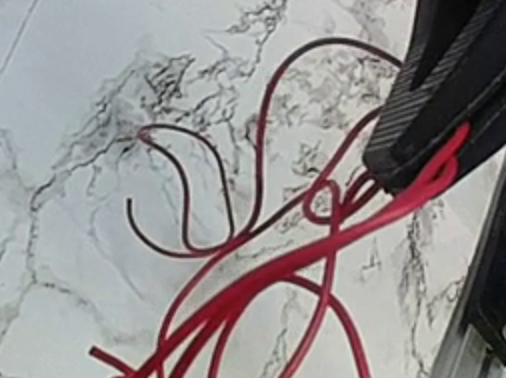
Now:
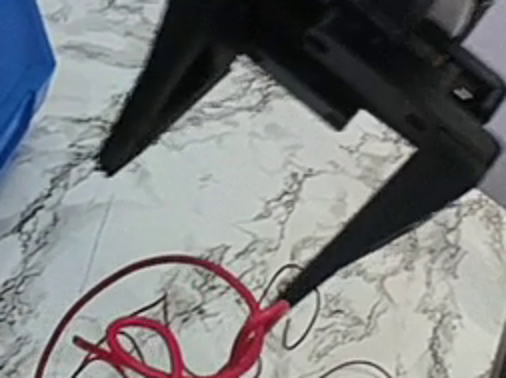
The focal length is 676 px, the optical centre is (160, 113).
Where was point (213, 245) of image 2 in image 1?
[173, 53]
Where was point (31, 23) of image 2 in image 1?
out of view
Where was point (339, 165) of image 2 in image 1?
out of view
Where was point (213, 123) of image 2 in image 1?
out of view
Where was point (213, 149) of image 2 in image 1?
out of view
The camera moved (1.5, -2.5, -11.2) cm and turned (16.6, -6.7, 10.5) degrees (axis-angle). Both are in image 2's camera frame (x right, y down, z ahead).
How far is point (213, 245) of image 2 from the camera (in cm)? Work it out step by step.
Match in image 1: (173, 53)
Lens distortion: small
With the camera's turn undone = (173, 53) rotated by (-16.6, 6.7, -10.5) degrees = (260, 241)
Parallax in x = 260 - 213 = 47 px
Pixels from centre = 260 - 160 = 100 px
Depth = (focal length * move right - pixels from centre * move ahead) / parallax = (676 * 1.5 - 100 * (-11.2)) / 47 = (1014 - (-1120)) / 47 = 2134 / 47 = 45.4 cm
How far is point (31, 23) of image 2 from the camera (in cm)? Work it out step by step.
Match in image 1: out of view, so can't triangulate
Estimated depth ≈ 43.8 cm
